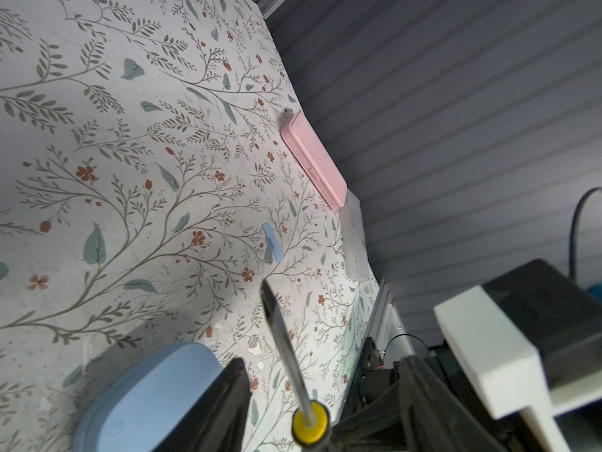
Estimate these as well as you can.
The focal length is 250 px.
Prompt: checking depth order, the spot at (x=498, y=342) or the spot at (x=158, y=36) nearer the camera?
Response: The spot at (x=498, y=342) is closest.

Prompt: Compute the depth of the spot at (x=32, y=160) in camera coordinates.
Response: The camera is 8.0 in from the spot at (x=32, y=160).

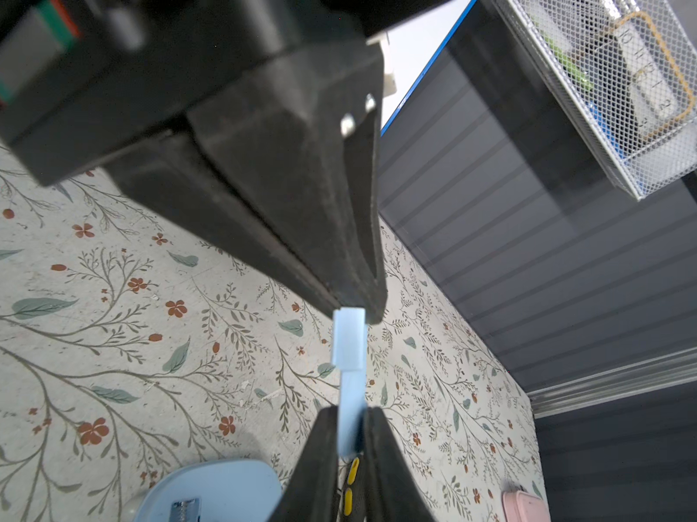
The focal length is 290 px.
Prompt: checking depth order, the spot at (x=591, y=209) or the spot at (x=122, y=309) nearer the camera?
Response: The spot at (x=122, y=309) is closest.

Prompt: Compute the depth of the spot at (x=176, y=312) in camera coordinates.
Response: The camera is 10.8 in from the spot at (x=176, y=312).

